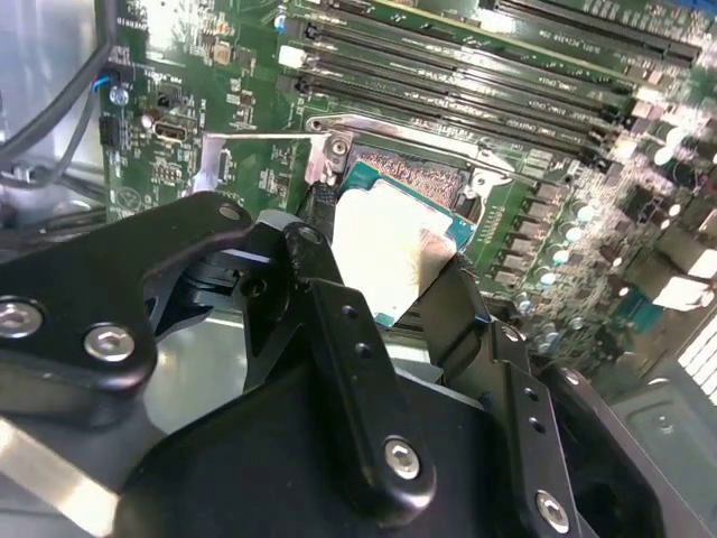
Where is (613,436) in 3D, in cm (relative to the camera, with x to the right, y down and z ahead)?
(5.5, 3.6, 9.5)

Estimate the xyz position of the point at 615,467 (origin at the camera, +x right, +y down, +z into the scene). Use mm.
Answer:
(53, 41, 90)

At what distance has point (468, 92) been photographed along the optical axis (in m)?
0.194

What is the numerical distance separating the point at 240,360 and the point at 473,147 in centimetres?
16.0

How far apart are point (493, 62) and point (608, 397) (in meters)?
0.200

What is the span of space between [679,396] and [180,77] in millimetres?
286

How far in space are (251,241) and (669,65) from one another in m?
0.193

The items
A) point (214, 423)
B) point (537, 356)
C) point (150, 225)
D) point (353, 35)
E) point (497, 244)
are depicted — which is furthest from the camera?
point (537, 356)

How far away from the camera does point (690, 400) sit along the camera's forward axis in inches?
8.67

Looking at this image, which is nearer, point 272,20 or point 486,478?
point 486,478

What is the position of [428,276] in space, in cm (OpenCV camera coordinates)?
(2.4, 0.3, 15.1)

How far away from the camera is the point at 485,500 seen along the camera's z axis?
0.071 meters

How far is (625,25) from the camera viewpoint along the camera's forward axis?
0.179m

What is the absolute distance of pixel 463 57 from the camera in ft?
0.607

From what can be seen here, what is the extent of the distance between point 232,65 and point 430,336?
0.465ft

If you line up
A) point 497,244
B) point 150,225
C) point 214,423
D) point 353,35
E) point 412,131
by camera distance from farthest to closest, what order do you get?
point 497,244, point 412,131, point 353,35, point 150,225, point 214,423

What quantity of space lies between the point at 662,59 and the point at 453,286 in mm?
142

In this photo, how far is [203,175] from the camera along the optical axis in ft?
0.707

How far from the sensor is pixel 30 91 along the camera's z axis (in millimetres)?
207

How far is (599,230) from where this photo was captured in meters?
0.233

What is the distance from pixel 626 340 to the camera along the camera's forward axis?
0.258m

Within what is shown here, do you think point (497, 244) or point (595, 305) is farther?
point (595, 305)
